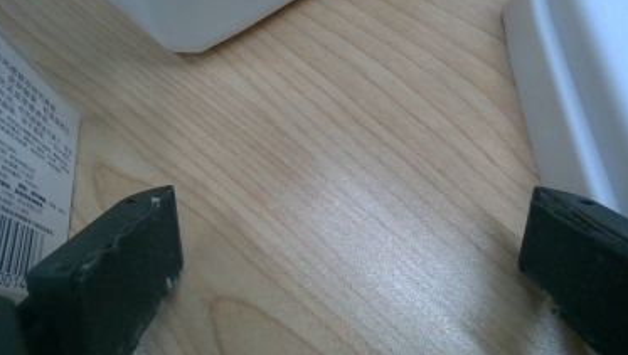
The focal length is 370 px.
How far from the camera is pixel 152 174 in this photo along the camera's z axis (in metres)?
0.112

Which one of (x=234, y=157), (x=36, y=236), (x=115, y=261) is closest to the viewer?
(x=115, y=261)

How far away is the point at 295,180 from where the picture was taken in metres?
0.110

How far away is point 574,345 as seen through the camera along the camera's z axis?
3.46 inches

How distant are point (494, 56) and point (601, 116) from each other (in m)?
0.049

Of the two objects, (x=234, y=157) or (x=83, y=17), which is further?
(x=83, y=17)

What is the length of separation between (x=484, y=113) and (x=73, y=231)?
13.0 centimetres

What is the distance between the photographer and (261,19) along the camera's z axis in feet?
0.465

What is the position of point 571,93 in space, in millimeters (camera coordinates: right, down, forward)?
(72, -24, 101)

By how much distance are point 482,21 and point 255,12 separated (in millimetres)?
86

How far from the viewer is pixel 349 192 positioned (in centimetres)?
10.8

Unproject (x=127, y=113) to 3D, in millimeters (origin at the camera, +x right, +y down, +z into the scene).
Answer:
(-62, -21, 123)

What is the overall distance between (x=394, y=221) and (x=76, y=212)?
92 mm

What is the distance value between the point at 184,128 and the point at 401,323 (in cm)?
8.8

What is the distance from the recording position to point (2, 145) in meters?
0.085

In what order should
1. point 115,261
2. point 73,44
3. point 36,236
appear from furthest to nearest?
point 73,44
point 36,236
point 115,261

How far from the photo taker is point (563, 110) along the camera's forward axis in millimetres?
101

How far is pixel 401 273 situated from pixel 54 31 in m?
0.155

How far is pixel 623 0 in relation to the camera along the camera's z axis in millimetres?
104

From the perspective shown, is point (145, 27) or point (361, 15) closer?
point (145, 27)

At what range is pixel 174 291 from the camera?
0.096 metres

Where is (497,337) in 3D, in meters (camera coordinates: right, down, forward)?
(0.045, 0.040, 0.089)

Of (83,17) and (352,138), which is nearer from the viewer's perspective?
(352,138)
